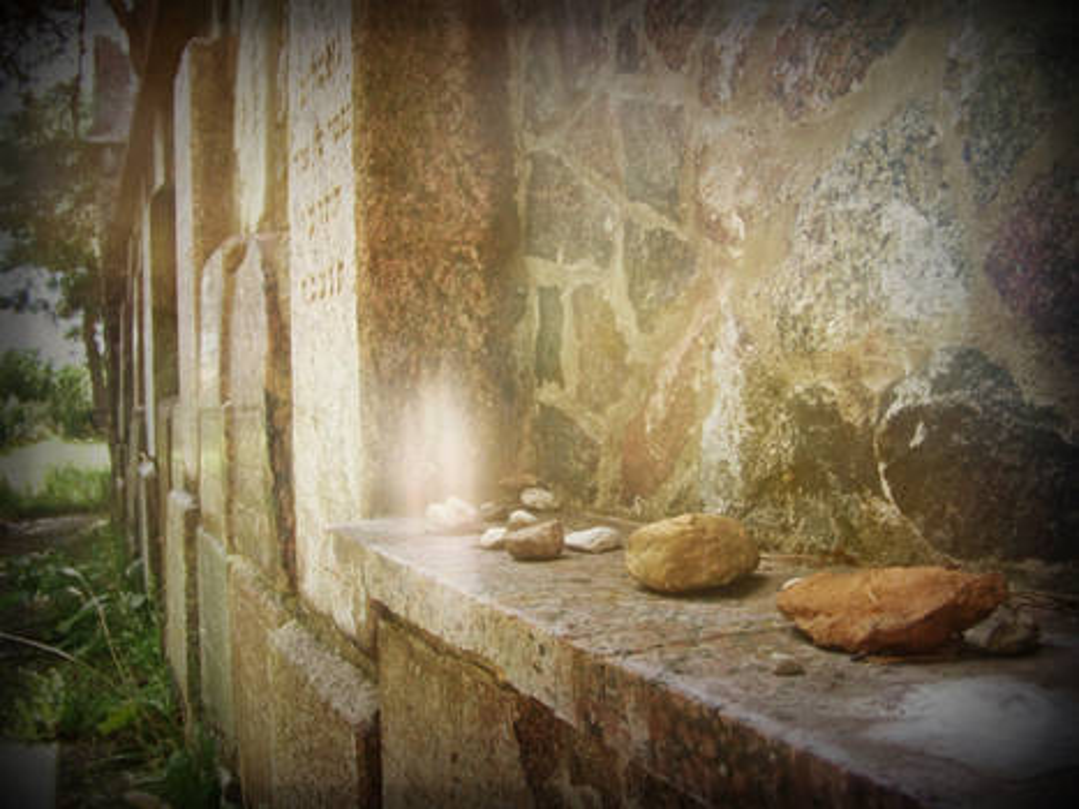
Give the true size of the tan rock at pixel column 890, row 606 along its longest axis.
Around 10.5 centimetres.
Work out how far the tan rock at pixel column 890, row 606 is from the camera's viewpoint.
Around 43.5 centimetres.
